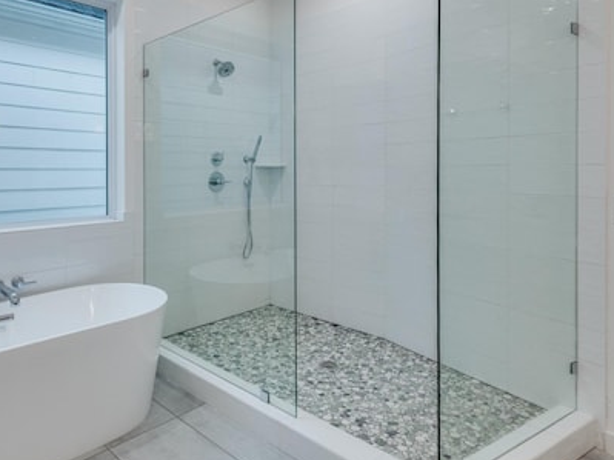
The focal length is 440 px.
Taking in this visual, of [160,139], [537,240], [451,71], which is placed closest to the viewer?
[451,71]

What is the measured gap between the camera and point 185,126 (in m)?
2.67

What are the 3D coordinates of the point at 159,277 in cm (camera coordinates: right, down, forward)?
(-97, 30, 283)

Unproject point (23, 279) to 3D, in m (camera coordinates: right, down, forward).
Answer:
(-1.52, 0.26, 2.25)

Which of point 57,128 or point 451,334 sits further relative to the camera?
point 57,128

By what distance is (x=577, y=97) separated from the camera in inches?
82.1

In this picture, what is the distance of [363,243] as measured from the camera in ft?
10.2

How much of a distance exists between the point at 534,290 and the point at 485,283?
0.71 feet

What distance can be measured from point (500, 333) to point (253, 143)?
158 centimetres

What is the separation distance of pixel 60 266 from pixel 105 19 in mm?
1606

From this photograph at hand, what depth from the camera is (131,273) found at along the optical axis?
2.78m

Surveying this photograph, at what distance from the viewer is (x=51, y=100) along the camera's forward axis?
2.48 m

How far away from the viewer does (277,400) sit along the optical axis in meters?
2.13

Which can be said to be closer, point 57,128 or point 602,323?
point 602,323

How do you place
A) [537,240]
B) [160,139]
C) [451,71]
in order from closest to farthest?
[451,71] < [537,240] < [160,139]

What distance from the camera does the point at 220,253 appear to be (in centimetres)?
272

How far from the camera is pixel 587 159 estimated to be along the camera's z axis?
2.10 metres

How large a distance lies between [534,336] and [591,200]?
0.67m

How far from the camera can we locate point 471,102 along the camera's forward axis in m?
1.99

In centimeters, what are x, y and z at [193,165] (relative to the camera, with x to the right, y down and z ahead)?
(-72, -41, 268)

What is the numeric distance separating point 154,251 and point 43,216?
700 mm

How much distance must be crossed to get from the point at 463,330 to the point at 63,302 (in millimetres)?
2047

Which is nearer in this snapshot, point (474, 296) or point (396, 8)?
point (474, 296)
